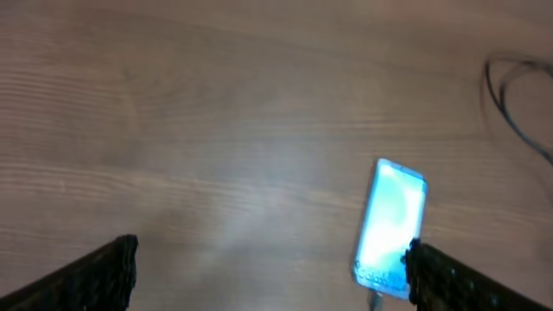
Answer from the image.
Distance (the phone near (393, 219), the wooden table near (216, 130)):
25.2 centimeters.
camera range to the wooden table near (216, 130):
34.7 centimeters.
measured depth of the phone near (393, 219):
35.9 centimeters.
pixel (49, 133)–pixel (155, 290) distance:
20.6 centimeters.
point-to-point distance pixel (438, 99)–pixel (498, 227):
20.7 centimeters.
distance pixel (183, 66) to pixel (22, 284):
28.4 centimeters.
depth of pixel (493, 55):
48.9 centimeters.
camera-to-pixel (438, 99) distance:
43.7 centimeters.
